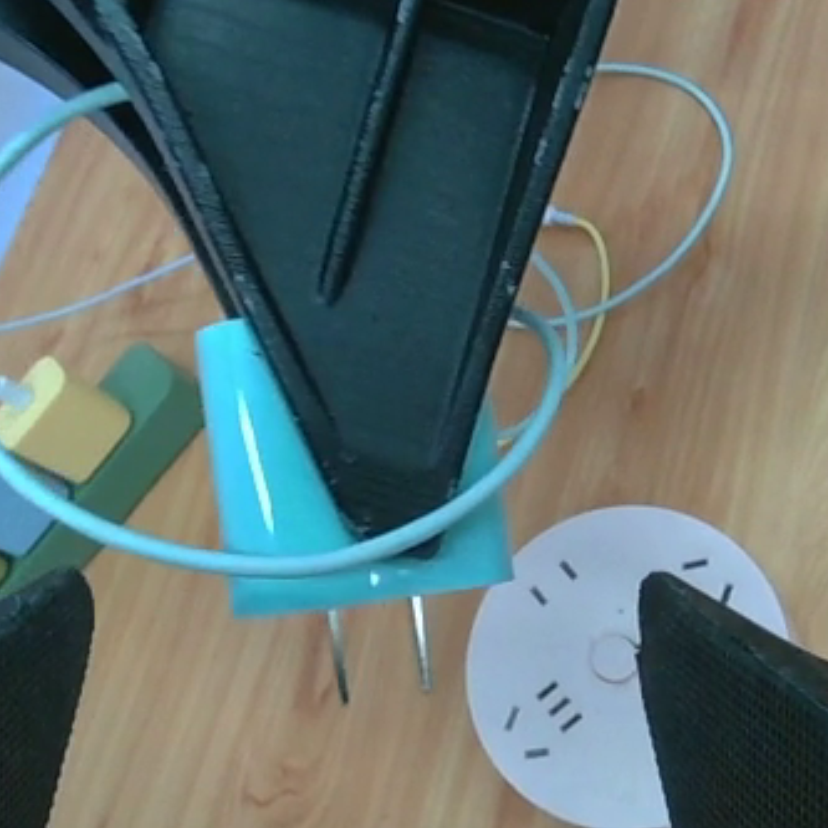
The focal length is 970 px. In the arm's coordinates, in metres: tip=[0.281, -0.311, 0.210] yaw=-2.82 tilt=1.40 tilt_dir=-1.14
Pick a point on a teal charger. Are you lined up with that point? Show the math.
Teal charger: at (272, 496)
Where the gripper would land if lowered straight down: (362, 610)
Gap right in the image ≈ 0.002 m
Gap up in the image ≈ 0.007 m
Image right, in the arm's axes = (cos(yaw), sin(yaw)) = (cos(-2.82), sin(-2.82)) = (-0.949, -0.316)
Image up, in the arm's axes = (-sin(yaw), cos(yaw)) = (0.316, -0.949)
Move = gap right × image right + gap up × image up = 0.002 × (-0.949, -0.316) + 0.007 × (0.316, -0.949) = (0.000, -0.007) m
Goal = tip + move = (0.281, -0.311) + (0.000, -0.007) = (0.281, -0.318) m
Length of the move = √(0.000² + (-0.007)²) = 0.007 m
Lined up (within 0.02 m)? 0.007 < 0.02, so yes
